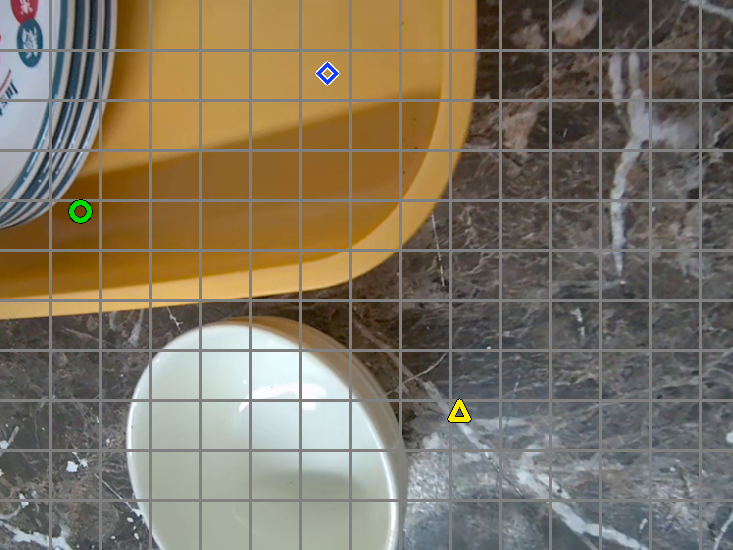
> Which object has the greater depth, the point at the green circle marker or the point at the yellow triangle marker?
the point at the green circle marker
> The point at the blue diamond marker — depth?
202 millimetres
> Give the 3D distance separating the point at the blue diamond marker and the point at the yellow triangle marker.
143 millimetres
